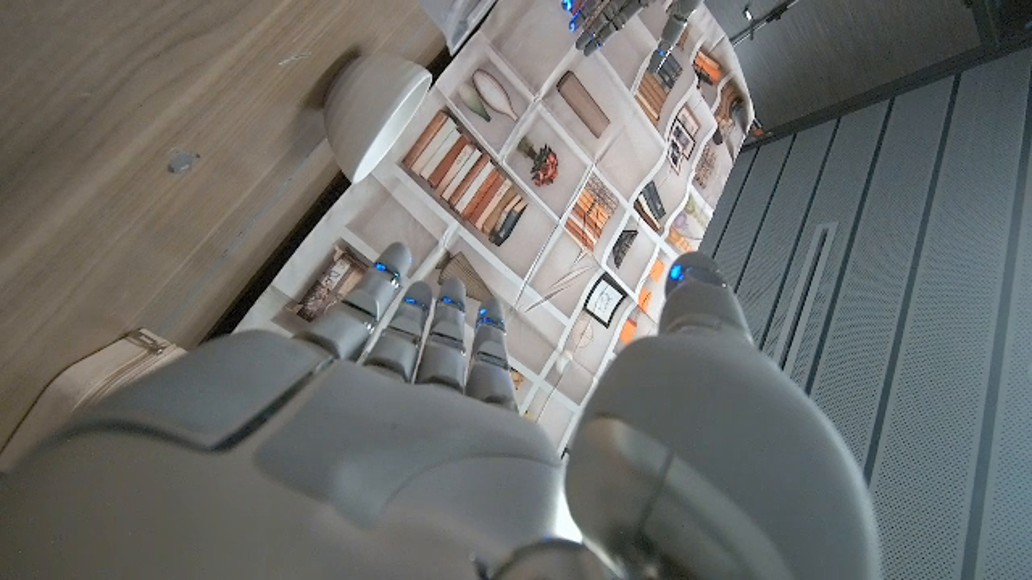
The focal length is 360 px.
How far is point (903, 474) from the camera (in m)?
1.011
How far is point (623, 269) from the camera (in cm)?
95.7
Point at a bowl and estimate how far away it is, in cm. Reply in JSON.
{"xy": [374, 110], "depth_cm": 33.1}
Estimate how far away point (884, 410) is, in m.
1.118
